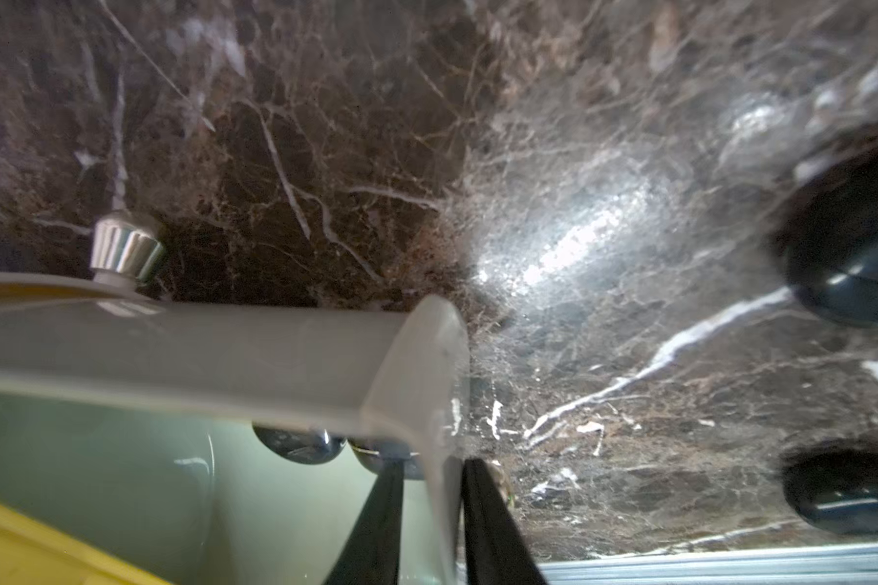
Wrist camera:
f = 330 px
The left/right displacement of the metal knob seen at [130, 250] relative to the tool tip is 13.5 centimeters to the left.
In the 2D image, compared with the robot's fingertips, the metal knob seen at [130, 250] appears higher.
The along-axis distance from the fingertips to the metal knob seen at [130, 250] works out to 7.6 centimeters.
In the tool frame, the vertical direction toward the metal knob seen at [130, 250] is up.
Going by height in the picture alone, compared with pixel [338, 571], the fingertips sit higher.
